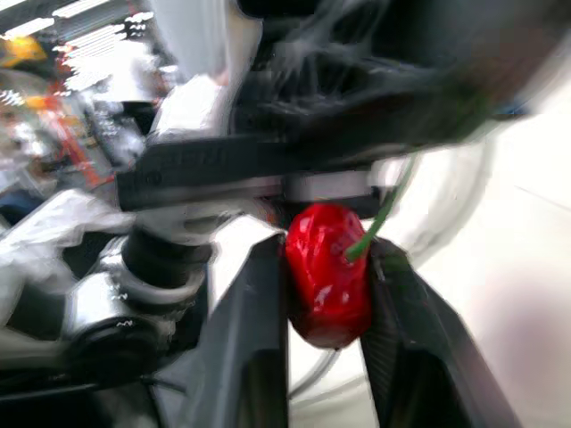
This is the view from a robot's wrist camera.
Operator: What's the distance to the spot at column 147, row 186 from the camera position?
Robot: Roughly 3 in from the viewpoint.
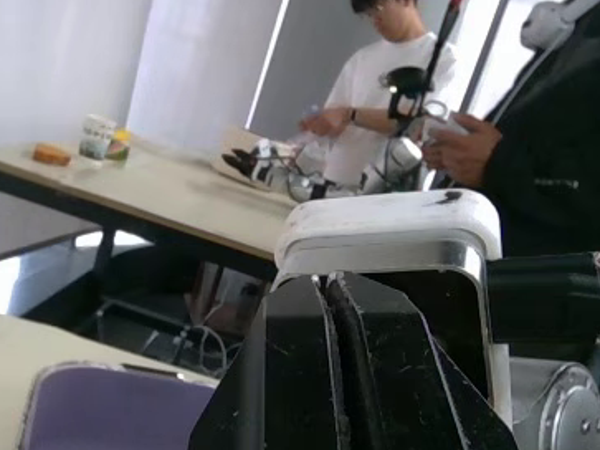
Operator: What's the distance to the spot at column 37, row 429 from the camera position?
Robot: Roughly 15 in from the viewpoint.
